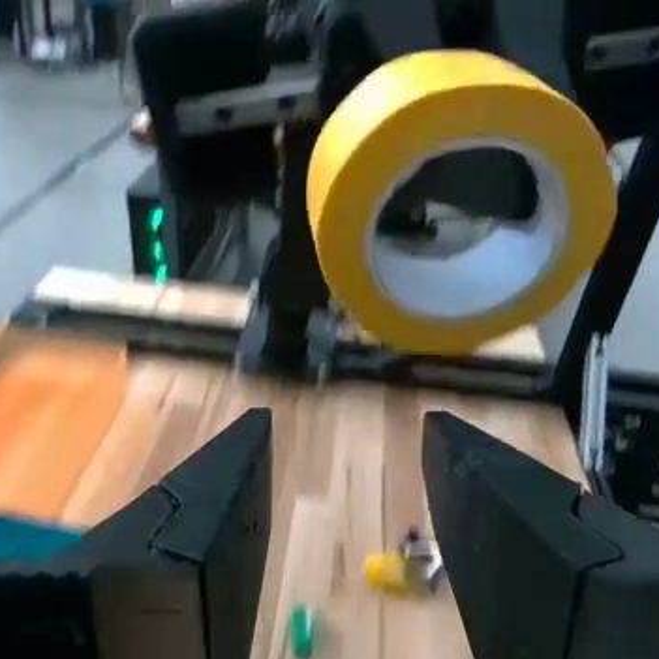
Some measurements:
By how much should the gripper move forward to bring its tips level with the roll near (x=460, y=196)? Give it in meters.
0.065 meters

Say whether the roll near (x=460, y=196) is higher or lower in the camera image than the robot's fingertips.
higher

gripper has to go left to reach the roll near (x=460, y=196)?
no

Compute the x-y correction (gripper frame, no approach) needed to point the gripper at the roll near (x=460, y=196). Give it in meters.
0.033 meters right; 0.037 meters up

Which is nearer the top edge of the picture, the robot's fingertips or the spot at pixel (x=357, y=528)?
the robot's fingertips

